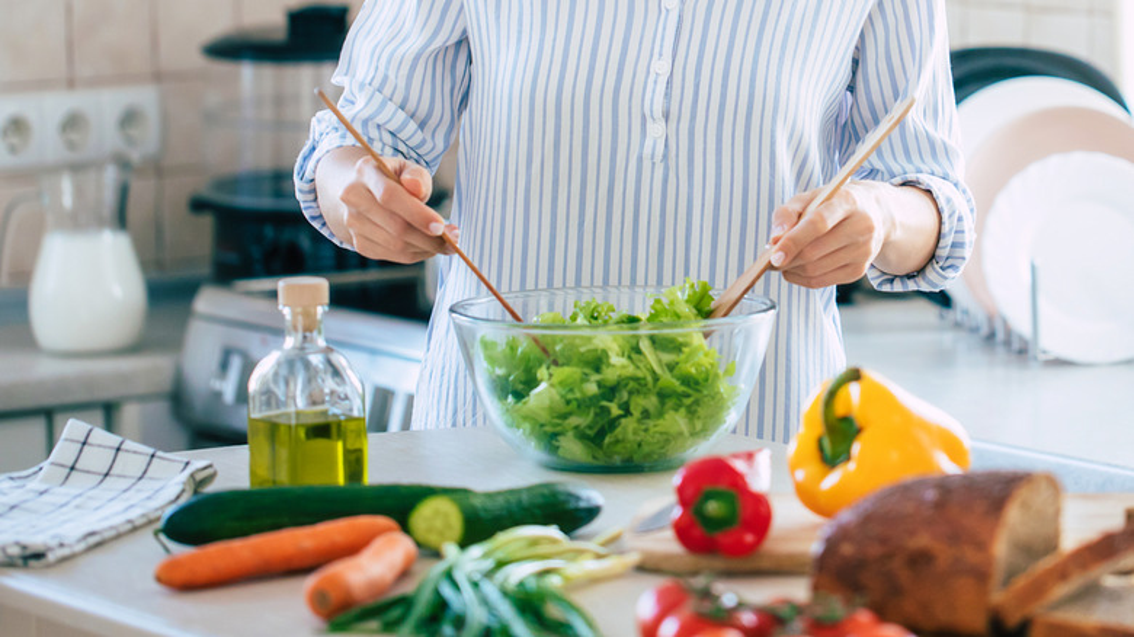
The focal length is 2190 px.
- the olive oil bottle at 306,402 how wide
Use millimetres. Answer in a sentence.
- The span of the olive oil bottle at 306,402 from edge to edge is 81 millimetres.
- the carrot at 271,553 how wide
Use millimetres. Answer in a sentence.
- The span of the carrot at 271,553 from edge to edge is 27 millimetres.
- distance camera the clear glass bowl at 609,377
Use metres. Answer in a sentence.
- Measured from the camera, the clear glass bowl at 609,377 is 1.628 metres away.
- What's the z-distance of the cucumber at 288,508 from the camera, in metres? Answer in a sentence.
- The camera is separated from the cucumber at 288,508 by 1.482 metres.
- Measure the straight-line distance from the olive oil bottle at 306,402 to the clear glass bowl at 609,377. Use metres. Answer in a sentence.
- Taking depth into account, the olive oil bottle at 306,402 and the clear glass bowl at 609,377 are 0.228 metres apart.
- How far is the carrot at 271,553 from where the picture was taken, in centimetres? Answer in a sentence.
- The camera is separated from the carrot at 271,553 by 142.0 centimetres.
